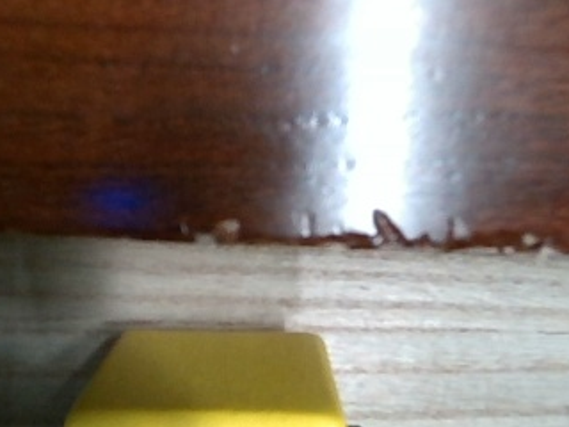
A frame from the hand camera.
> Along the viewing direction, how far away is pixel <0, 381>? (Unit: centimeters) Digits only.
17.4
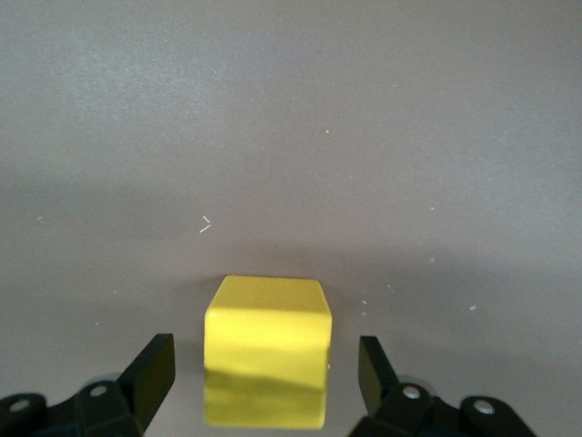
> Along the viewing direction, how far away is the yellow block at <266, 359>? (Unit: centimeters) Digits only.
13.8
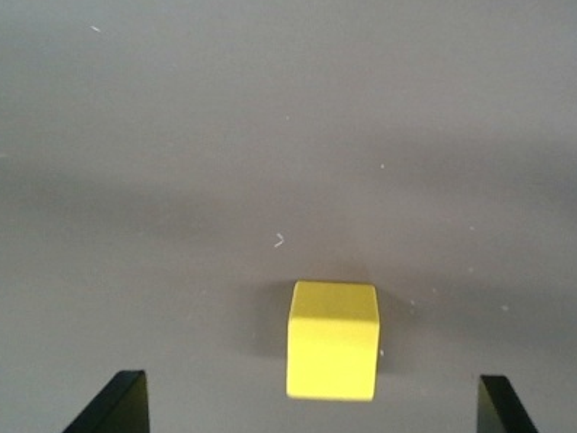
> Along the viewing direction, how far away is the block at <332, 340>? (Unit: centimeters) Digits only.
31.3
